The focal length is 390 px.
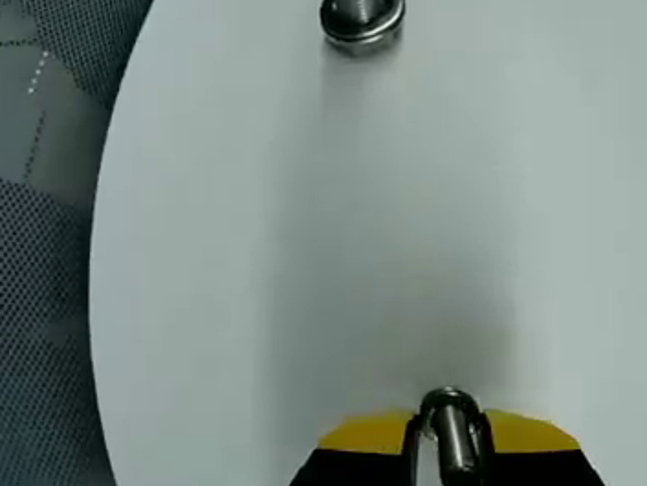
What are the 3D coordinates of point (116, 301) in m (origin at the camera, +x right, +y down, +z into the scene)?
(-0.109, 0.028, 0.177)

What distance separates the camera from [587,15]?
5.26 inches

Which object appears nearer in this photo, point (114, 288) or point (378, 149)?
point (378, 149)

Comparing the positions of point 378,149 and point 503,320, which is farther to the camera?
point 378,149

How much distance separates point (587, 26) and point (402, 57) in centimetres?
9.5

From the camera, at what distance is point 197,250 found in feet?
0.545

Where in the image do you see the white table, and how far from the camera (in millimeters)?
(644, 171), 119 millimeters

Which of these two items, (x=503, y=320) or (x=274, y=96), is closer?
(x=503, y=320)

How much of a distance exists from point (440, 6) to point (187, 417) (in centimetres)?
22.3

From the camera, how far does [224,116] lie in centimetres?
17.2

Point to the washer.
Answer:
[448,397]

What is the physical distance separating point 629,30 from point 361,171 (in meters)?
0.156

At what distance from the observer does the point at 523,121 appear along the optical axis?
0.447 ft

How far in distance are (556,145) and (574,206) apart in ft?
0.087

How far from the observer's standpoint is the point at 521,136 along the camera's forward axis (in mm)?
136

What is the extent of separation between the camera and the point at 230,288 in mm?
160

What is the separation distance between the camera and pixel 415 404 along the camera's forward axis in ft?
0.440

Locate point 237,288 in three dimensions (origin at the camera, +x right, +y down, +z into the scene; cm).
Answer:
(-3.7, 1.9, 15.9)

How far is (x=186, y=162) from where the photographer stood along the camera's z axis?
0.175 meters
